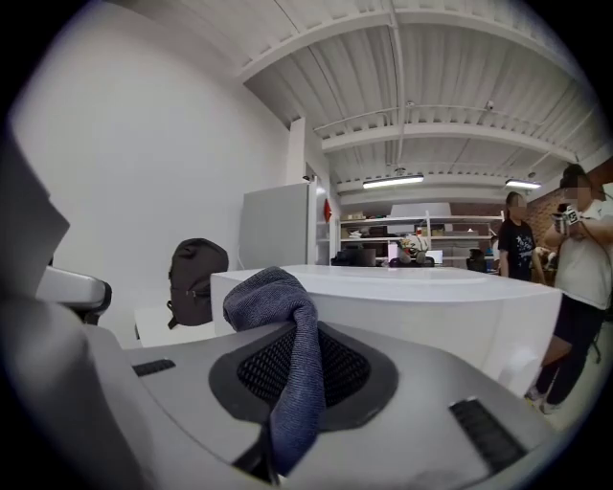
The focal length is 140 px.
How far is point x=364, y=132 from where the picture was taken?
a: 1.76 m
b: 2.81 m
Answer: a
Depth estimate for point x=371, y=221, please.
a: 5.10 m
b: 14.79 m
c: 8.68 m
d: 2.99 m
Answer: d
Work out how far point x=400, y=219 is from the camera's viewpoint.
a: 1.71 m
b: 2.71 m
Answer: b
What's the distance to point x=223, y=264 from the camera position?
a: 0.19 m
b: 0.34 m
c: 0.62 m
d: 1.10 m
Answer: c
